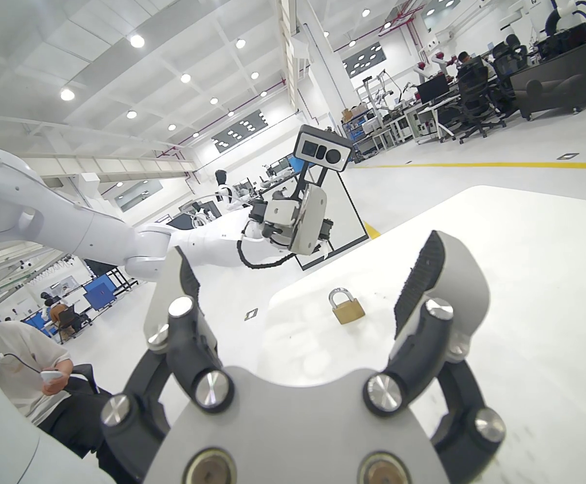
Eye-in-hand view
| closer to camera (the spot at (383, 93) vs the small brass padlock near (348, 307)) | the small brass padlock near (348, 307) |
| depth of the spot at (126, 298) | 4.6 meters |
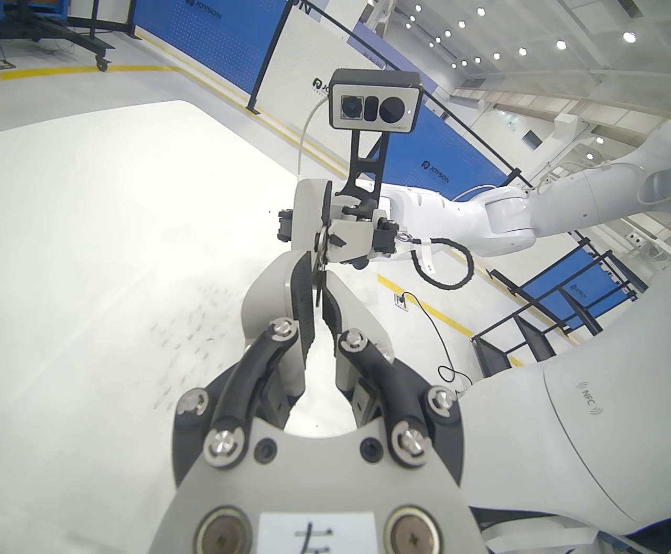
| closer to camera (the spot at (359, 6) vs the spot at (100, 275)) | the spot at (100, 275) |
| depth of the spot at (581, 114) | 3.8 meters |
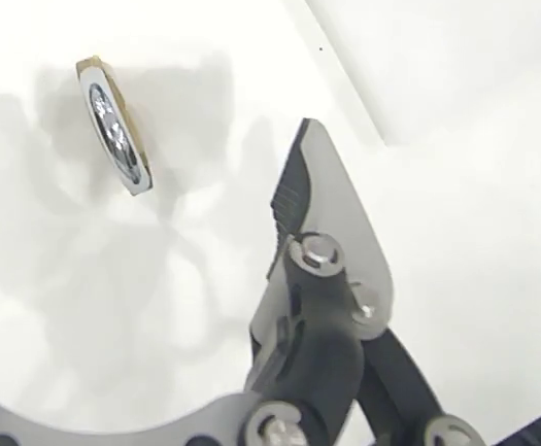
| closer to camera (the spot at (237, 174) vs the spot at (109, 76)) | the spot at (109, 76) |
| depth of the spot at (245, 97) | 0.2 meters |
